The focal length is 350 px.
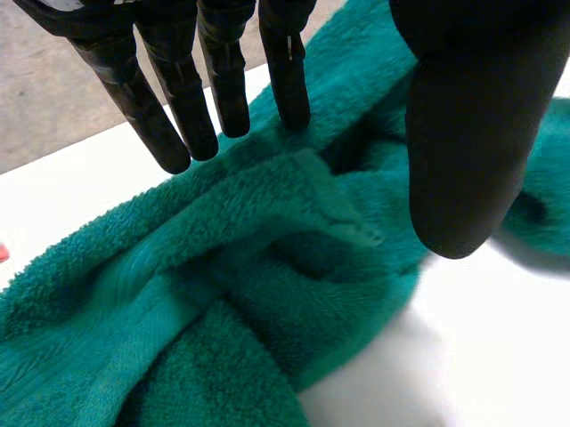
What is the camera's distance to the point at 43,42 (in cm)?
53.8

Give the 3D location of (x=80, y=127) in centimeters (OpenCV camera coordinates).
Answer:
(-35.9, -15.6, 60.8)

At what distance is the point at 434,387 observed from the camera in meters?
0.150

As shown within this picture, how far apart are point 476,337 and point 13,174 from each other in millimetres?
667

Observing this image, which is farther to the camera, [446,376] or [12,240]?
[12,240]

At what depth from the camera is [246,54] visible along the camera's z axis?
0.678m

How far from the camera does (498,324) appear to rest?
16.0 cm

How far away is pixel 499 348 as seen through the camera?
0.155 metres

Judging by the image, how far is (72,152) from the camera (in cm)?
56.0

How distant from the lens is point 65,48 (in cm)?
55.2

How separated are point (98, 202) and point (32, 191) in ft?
0.559

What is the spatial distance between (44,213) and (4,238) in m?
0.043

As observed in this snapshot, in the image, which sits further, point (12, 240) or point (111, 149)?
point (111, 149)

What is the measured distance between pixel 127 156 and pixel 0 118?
0.280 metres

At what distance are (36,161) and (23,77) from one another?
134 mm

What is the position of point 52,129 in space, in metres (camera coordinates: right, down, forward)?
(-0.398, -0.149, 0.591)

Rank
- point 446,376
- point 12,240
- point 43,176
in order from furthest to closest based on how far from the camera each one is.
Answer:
point 43,176
point 12,240
point 446,376

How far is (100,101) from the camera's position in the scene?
23.83 inches

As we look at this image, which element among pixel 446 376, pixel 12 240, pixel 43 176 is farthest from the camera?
pixel 43 176

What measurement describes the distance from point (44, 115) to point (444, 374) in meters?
0.679

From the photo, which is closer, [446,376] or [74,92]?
[446,376]

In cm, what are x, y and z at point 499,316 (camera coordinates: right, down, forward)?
(10.0, 4.7, 16.2)

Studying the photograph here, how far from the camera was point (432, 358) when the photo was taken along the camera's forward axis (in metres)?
0.156
